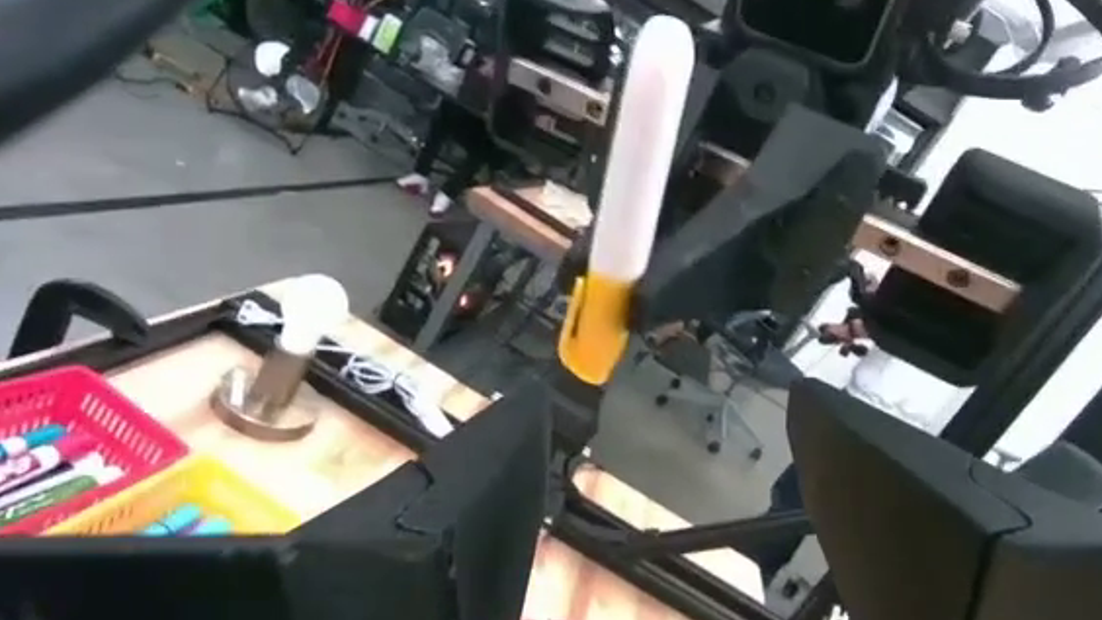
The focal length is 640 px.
From this vantage point, how far off is the yellow marker at 663,53? In centimetres, please.
10.2 cm
How far should the jaws open to grab the yellow marker at 663,53? In centimetres, please.
1.1 cm
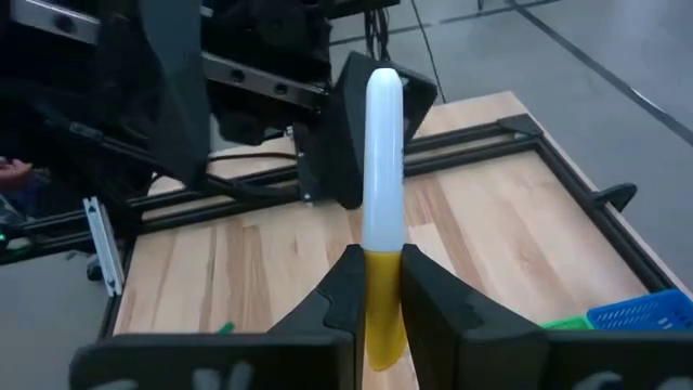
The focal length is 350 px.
From this vantage point, how far off is the yellow-and-white marker at 383,164? In centimetres, please.
9.9 cm
How far should the jaws open to grab the yellow-and-white marker at 383,164? In centimetres, please.
1.1 cm
